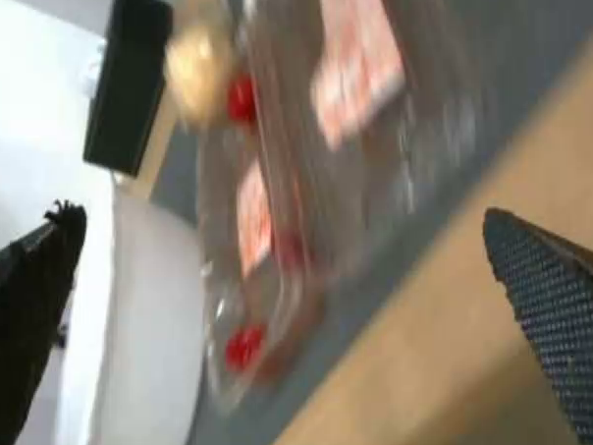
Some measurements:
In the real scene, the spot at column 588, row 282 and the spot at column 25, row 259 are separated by 4.2 in, point to point.
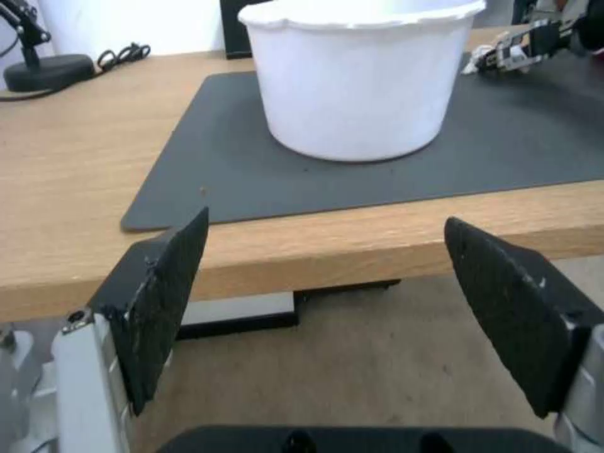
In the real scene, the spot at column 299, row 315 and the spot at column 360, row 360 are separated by 10.3 in, point to point.
